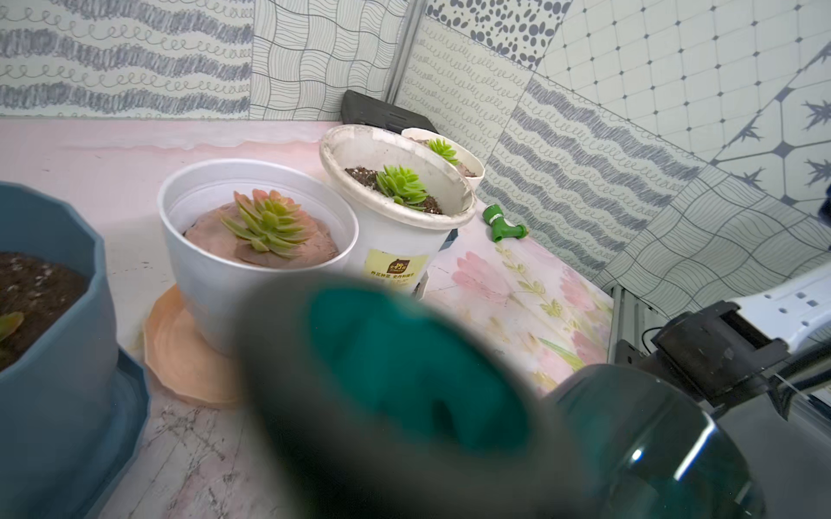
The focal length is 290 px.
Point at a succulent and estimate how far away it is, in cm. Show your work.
Pixel: (281, 225)
Opposite edges: (250, 244), (286, 197)
Size in the image = sqrt((286 - 250)^2 + (244 - 197)^2) = 59 px
Actual size: about 4.2 cm
Distance from the camera = focal length * actual size / size in the image = 290 * 4.2 / 59 = 20.6 cm
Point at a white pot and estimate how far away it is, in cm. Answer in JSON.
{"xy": [214, 282], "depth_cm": 17.2}
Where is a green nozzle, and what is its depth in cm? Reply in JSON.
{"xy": [503, 229], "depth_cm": 58.5}
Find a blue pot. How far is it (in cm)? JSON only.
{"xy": [73, 390], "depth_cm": 12.8}
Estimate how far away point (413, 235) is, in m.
0.262
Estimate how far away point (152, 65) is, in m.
0.428
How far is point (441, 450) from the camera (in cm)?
9.0
